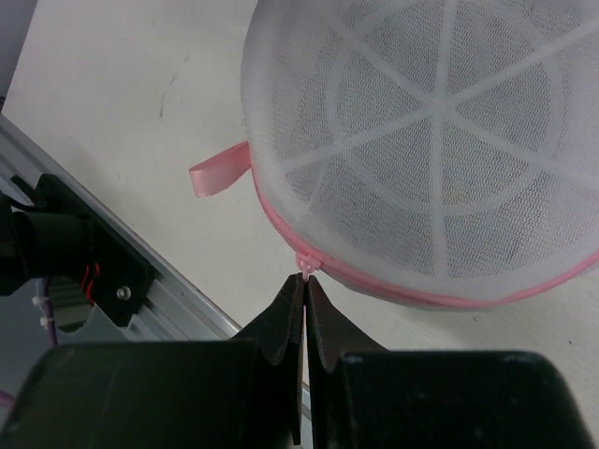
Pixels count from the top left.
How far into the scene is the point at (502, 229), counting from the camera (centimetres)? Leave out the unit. 13.1
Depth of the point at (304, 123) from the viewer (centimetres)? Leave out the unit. 14.6
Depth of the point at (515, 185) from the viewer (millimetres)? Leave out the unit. 130
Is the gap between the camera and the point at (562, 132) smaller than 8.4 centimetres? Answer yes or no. No
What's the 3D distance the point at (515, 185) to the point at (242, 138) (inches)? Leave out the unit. 9.0
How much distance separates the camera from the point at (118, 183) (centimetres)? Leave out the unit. 37.5
